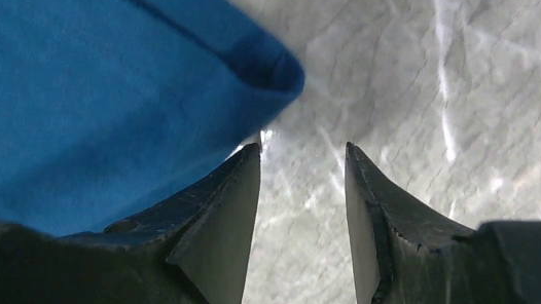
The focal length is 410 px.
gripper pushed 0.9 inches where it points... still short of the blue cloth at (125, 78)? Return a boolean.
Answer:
false
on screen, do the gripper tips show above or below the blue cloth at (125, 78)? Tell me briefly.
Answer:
In the frame, the gripper tips are below the blue cloth at (125, 78).
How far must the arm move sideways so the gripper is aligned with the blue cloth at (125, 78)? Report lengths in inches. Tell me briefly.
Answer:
Just about 2.3 inches left.
